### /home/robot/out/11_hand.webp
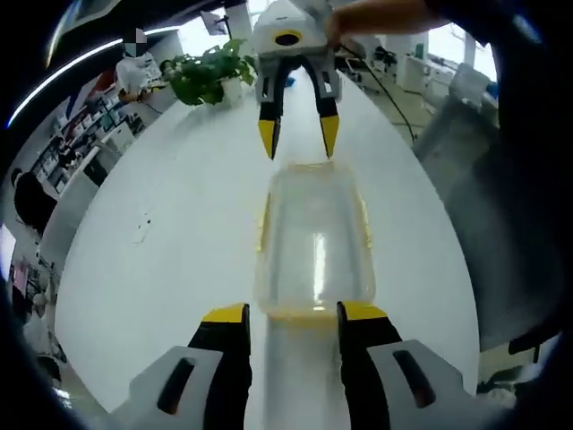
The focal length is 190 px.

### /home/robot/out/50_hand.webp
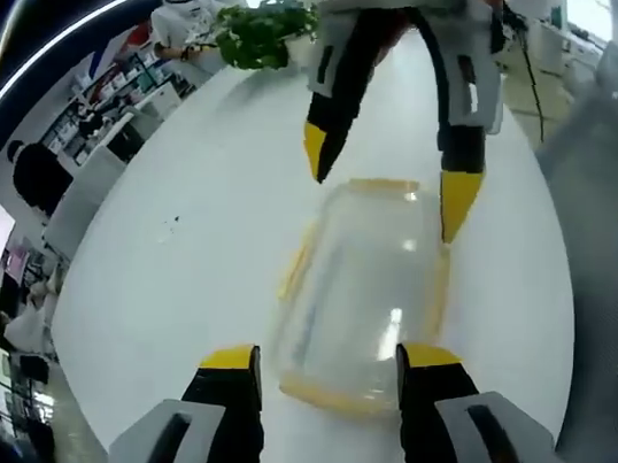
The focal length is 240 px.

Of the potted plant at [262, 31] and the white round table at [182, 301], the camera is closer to the white round table.
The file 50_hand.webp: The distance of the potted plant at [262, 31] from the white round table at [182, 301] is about 25.5 in.
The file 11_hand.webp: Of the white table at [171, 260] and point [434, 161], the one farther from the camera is point [434, 161].
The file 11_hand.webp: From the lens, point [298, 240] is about 10.5 in away.
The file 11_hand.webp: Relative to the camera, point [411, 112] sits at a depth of 81.8 in.
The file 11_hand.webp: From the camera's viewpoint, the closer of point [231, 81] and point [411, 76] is point [231, 81].
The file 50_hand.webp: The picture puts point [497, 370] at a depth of 5.6 in.
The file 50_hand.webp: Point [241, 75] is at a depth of 32.7 in.
